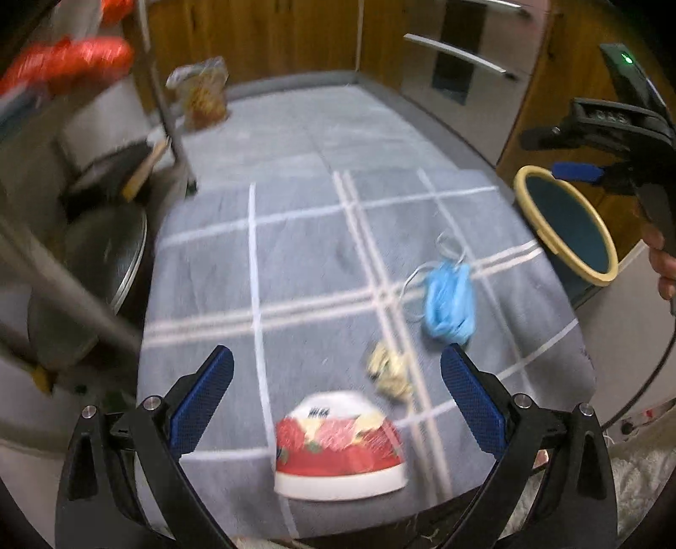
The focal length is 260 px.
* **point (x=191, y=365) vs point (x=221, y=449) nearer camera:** Point (x=221, y=449).
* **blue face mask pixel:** (x=448, y=300)
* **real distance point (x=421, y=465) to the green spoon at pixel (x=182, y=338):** Not in the image.
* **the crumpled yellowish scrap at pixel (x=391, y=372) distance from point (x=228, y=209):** 266 millimeters.
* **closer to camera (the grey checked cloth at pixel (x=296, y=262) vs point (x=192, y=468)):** Point (x=192, y=468).
